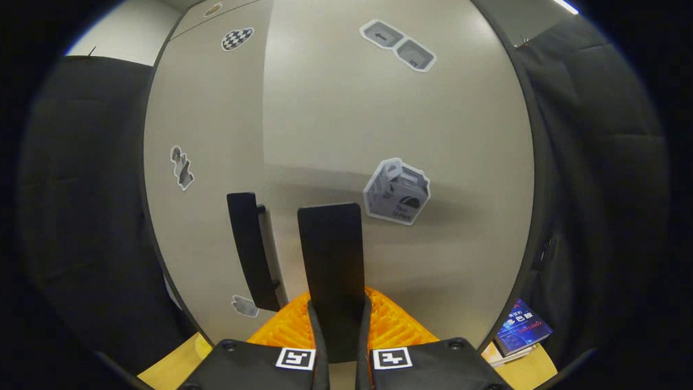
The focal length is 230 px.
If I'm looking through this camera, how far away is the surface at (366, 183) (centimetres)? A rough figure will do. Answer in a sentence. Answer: In camera coordinates, the surface at (366, 183) has a depth of 15 centimetres.
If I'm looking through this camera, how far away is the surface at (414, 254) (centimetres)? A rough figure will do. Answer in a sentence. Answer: In camera coordinates, the surface at (414, 254) has a depth of 15 centimetres.
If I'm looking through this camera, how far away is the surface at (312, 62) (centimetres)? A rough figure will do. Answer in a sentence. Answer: In camera coordinates, the surface at (312, 62) has a depth of 13 centimetres.
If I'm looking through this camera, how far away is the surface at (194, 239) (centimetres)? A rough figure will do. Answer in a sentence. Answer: In camera coordinates, the surface at (194, 239) has a depth of 18 centimetres.
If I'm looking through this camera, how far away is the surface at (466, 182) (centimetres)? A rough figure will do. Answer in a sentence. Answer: In camera coordinates, the surface at (466, 182) has a depth of 14 centimetres.
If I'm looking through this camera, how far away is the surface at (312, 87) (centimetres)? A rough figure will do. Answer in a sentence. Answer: In camera coordinates, the surface at (312, 87) has a depth of 14 centimetres.
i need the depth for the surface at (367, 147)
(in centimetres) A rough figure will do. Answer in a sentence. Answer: As far as I can tell, the surface at (367, 147) is 14 centimetres from the camera.
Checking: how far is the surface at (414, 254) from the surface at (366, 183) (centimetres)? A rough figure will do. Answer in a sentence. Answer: Between the surface at (414, 254) and the surface at (366, 183), the distance is 7 centimetres.
